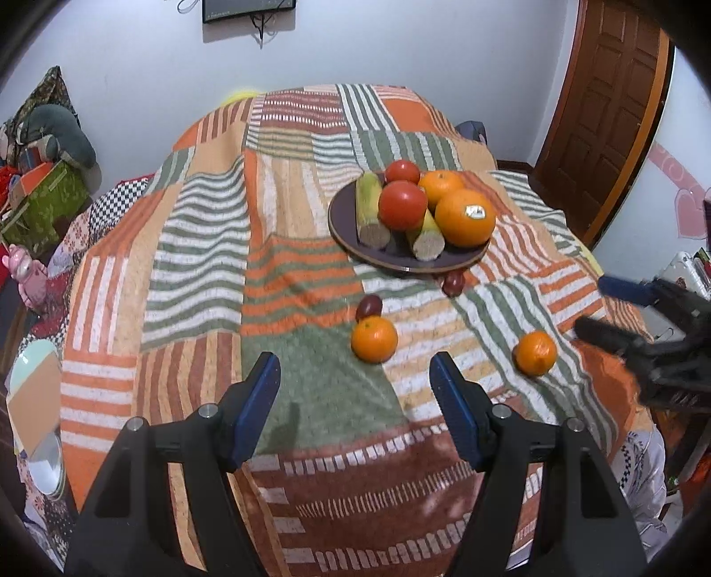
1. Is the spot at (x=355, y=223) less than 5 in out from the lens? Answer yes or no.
no
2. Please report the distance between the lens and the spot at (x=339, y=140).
roughly 462 mm
